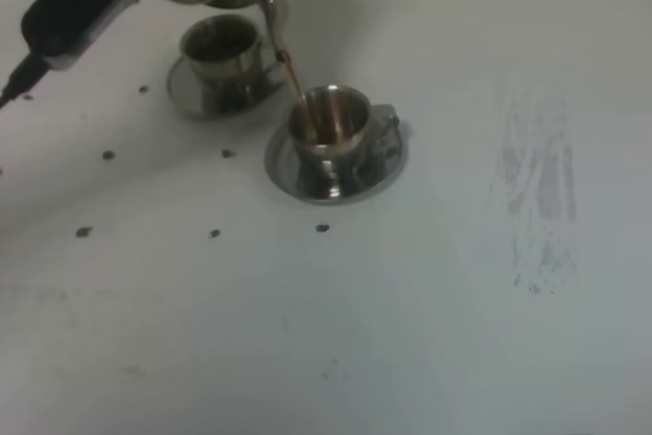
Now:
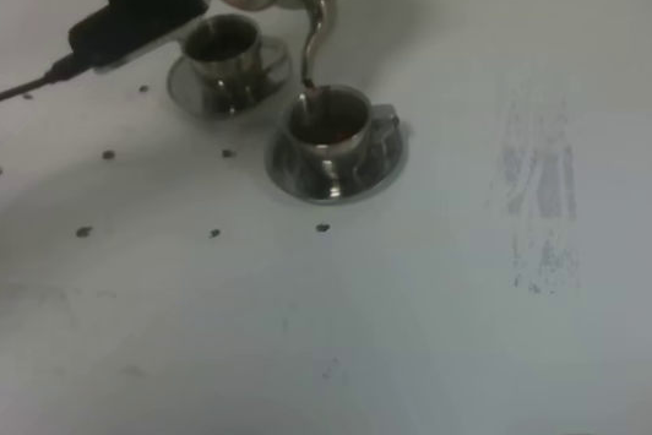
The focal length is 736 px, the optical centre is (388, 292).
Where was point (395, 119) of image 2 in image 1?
[394, 119]
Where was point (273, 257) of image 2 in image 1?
[273, 258]
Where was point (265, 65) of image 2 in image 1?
[265, 66]
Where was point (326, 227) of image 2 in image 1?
[326, 227]
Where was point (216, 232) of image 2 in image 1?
[215, 232]
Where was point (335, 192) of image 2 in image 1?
[335, 193]
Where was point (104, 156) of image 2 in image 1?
[104, 156]
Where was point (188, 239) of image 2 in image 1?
[187, 239]
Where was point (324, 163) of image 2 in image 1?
[324, 163]
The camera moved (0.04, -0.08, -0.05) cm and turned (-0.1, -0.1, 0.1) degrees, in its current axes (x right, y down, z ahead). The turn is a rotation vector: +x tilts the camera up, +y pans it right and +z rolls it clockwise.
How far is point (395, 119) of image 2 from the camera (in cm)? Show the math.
Match in image 1: (394, 119)
Lens distortion: small
Corrected for the turn = (394, 119) rotated by (0.1, 0.1, -0.1) degrees = (395, 118)
Disparity in y = 118 − 119 = -1 px, too small to triangulate
Depth ≈ 50.1 cm
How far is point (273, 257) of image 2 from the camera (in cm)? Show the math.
Match in image 1: (273, 258)
Lens distortion: small
Corrected for the turn = (273, 258) rotated by (0.1, 0.1, -0.1) degrees = (274, 257)
Disparity in x = 274 − 273 = 1 px, too small to triangulate
Depth ≈ 45.5 cm
